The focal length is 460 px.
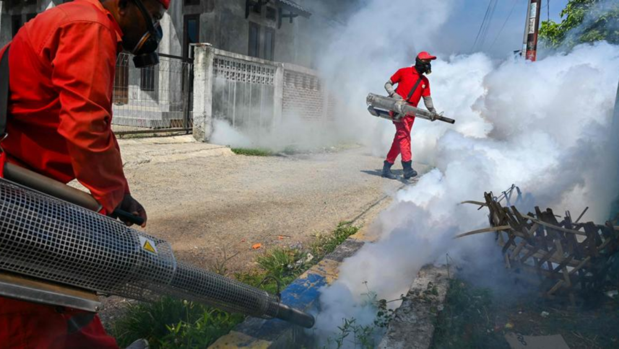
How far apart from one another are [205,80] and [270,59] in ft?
21.2

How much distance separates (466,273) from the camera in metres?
3.37

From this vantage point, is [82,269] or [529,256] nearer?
[82,269]

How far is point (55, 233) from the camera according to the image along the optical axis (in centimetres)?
132

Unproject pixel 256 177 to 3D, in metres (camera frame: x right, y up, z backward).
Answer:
(-0.83, -0.05, -7.22)

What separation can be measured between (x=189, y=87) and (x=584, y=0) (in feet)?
27.8

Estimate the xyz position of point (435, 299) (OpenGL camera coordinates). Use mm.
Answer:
(796, -786, -2898)

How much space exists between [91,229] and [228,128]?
28.6ft

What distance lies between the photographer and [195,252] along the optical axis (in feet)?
12.7

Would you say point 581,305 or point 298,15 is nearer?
point 581,305

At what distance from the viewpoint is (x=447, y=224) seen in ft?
13.1

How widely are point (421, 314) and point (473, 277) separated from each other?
824 millimetres

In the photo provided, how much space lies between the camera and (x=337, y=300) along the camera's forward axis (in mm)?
2963

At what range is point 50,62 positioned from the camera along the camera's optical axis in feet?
4.87

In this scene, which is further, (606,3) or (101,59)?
(606,3)

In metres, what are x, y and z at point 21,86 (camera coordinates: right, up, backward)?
(-0.94, 0.29, -1.50)

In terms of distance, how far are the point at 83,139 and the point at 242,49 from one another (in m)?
13.0

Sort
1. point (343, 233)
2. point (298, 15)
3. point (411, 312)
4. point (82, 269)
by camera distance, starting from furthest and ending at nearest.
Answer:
point (298, 15) > point (343, 233) > point (411, 312) > point (82, 269)

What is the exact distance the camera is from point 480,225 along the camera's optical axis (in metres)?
4.04

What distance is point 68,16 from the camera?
4.84 feet

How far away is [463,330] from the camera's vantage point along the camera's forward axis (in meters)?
2.68

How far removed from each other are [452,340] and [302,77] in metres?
11.2

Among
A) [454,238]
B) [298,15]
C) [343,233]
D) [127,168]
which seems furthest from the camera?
[298,15]
